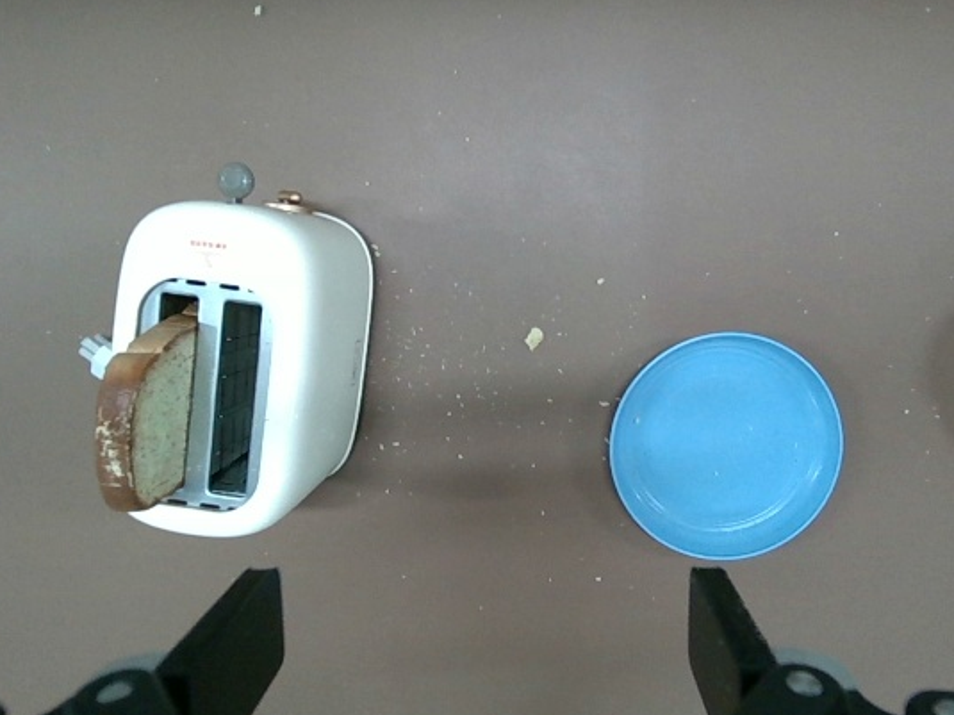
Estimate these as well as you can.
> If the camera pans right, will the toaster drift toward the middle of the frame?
No
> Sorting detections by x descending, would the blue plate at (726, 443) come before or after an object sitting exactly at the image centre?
Before
